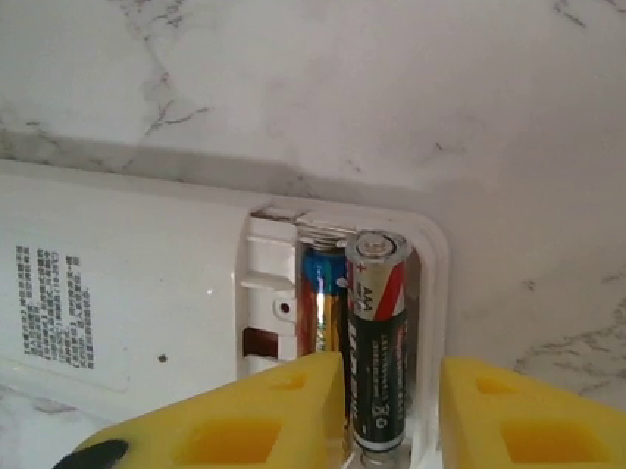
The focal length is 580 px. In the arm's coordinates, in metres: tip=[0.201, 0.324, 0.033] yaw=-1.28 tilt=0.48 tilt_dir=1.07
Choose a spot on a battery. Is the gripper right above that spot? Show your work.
Battery: at (378, 255)
Where the gripper would land: (410, 362)
Gap right in the picture ≈ -0.005 m
Gap up in the picture ≈ 0.019 m
Picture right, in the arm's axes = (cos(yaw), sin(yaw)) = (cos(-1.28), sin(-1.28)) = (0.287, -0.958)
Picture up, in the arm's axes = (-sin(yaw), cos(yaw)) = (0.958, 0.287)
Move = gap right × picture right + gap up × picture up = -0.005 × (0.287, -0.958) + 0.019 × (0.958, 0.287) = (0.017, 0.010) m
Goal = tip + move = (0.201, 0.324) + (0.017, 0.010) = (0.218, 0.334) m
Length of the move = √(0.017² + 0.010²) = 0.01972 m
Lined up (within 0.02 m)? 0.01972 < 0.02, so yes
